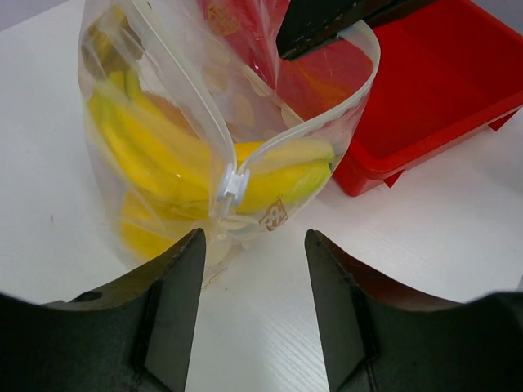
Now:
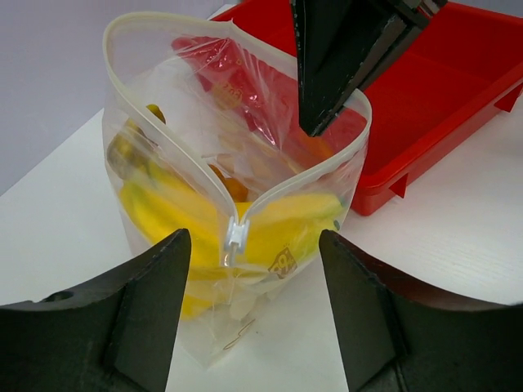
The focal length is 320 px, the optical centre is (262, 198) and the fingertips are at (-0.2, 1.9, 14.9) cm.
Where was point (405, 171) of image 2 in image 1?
[402, 168]
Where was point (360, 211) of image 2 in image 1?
[348, 190]
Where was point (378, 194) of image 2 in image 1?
[374, 180]
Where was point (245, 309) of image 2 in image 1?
[219, 255]
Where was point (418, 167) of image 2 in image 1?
[413, 163]
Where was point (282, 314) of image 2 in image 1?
[254, 270]
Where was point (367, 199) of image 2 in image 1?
[361, 181]
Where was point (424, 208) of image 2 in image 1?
[405, 203]
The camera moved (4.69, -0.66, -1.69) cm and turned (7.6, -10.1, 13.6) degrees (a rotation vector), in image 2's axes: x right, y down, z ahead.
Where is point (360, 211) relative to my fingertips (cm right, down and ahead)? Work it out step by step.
In image 1: (348, 190)
Lens distortion: small
With the camera's turn undone = (348, 190) rotated by (-7.6, 10.1, -13.6) degrees = (412, 205)
Disparity in x = 412 - 360 = 52 px
Pixels from centre = 412 - 262 = 150 px
Depth = (focal length · move right - pixels from centre · move ahead) / disparity = (320 · 4.69 - 150 · (-1.69)) / 52 = (1500.8 - (-253.5)) / 52 = 1754.3 / 52 = 33.7 cm
Right of the camera = (x - centre x) · depth / focal length = (360 - 262) · 33.7 / 320 = 10.3 cm
Down from the camera = (y - centre y) · depth / focal length = (211 - 198) · 33.7 / 320 = 1.4 cm
Offset = (right, down, depth) - fingertips = (10.3, 1.4, 33.7) - (-0.2, 1.9, 14.9) = (10.5, -0.5, 18.8) cm
Between the fingers? no
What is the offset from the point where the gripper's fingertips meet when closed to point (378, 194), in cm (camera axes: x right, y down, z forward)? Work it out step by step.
In image 1: (374, 180)
Lens distortion: small
With the camera's turn undone = (374, 180) rotated by (-7.6, 10.1, -13.6) degrees = (438, 188)
Disparity in x = 438 - 378 = 60 px
Pixels from centre = 438 - 262 = 176 px
Depth = (focal length · move right - pixels from centre · move ahead) / disparity = (320 · 4.69 - 176 · (-1.69)) / 60 = (1500.8 - (-297.44)) / 60 = 1798.24 / 60 = 30.0 cm
Right of the camera = (x - centre x) · depth / focal length = (378 - 262) · 30.0 / 320 = 10.9 cm
Down from the camera = (y - centre y) · depth / focal length = (194 - 198) · 30.0 / 320 = -0.4 cm
Offset = (right, down, depth) - fingertips = (10.9, -0.4, 30.0) - (-0.2, 1.9, 14.9) = (11.1, -2.3, 15.1) cm
Between the fingers? no
